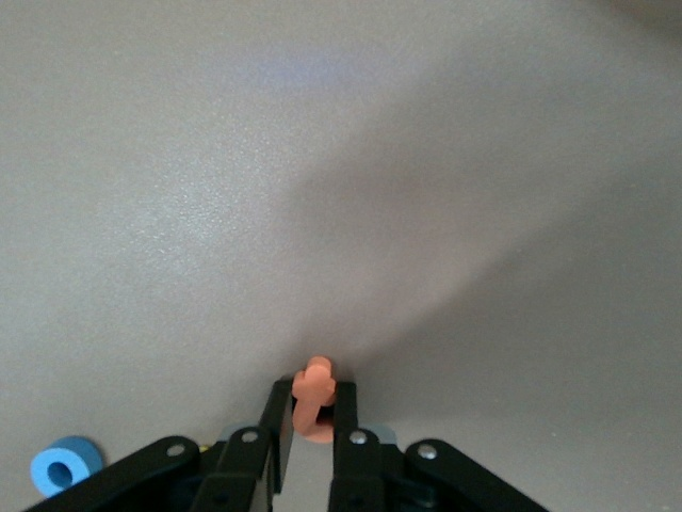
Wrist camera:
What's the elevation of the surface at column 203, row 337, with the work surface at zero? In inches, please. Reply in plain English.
It's 0.0 inches up.
